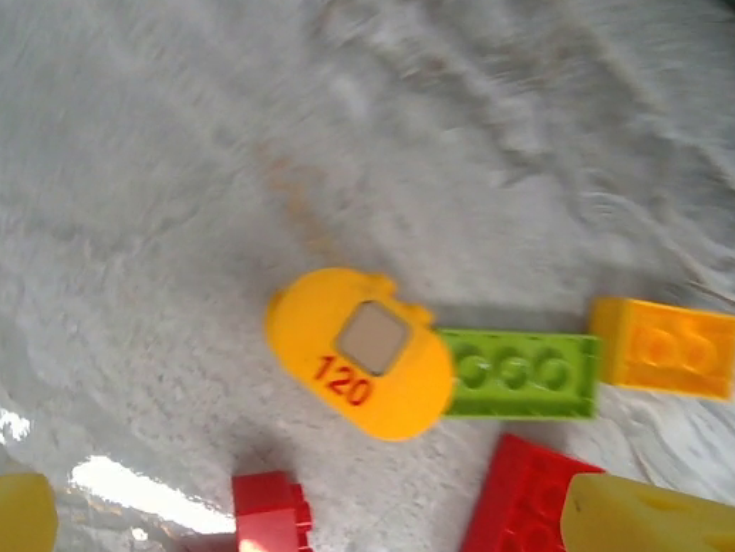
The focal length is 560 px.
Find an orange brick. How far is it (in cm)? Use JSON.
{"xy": [666, 347], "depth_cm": 19.9}
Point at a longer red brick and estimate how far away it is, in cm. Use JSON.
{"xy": [523, 531], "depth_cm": 19.3}
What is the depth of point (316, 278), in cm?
17.0
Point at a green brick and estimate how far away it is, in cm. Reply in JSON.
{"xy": [519, 374], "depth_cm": 20.4}
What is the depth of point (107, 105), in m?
0.189
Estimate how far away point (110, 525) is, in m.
0.193
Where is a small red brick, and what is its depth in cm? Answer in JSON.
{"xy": [272, 529], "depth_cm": 17.0}
